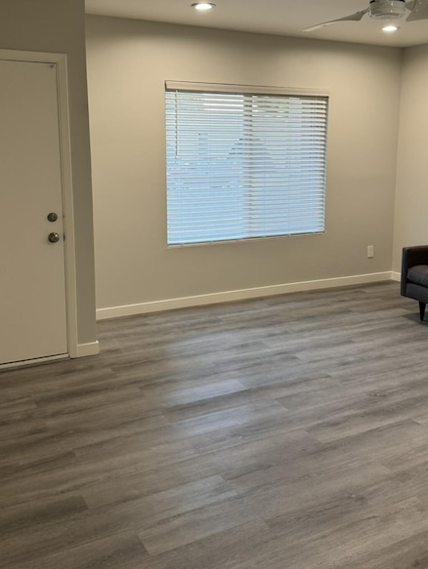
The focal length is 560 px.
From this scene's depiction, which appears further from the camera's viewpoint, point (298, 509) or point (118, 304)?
point (118, 304)

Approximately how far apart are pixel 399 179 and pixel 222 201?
2189 mm

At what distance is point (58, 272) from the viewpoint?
12.7ft

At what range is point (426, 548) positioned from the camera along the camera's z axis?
2.19 m

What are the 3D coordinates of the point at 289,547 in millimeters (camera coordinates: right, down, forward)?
(288, 988, 2212)

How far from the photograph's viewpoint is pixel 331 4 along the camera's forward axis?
12.9 ft

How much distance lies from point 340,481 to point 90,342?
2.15 meters

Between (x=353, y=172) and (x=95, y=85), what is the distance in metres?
2.84

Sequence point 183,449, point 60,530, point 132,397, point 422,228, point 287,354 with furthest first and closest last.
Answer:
point 422,228, point 287,354, point 132,397, point 183,449, point 60,530

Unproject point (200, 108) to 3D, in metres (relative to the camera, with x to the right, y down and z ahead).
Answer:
(-0.12, -1.60, 4.98)

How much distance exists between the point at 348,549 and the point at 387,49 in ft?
16.9

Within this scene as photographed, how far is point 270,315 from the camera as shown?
16.6 ft

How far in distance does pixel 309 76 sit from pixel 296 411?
352cm

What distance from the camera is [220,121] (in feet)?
16.7

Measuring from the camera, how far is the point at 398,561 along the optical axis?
6.98ft

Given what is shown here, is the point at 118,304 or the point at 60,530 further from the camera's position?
the point at 118,304

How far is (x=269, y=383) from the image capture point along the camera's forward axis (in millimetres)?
3664

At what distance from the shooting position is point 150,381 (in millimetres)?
3700

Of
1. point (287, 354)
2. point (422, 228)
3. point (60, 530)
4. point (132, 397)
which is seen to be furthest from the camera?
point (422, 228)

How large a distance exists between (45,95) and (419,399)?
3027 millimetres

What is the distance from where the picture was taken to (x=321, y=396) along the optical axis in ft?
11.4

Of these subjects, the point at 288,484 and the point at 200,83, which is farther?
the point at 200,83

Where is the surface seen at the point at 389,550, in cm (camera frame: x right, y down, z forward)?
(66, 99, 218)
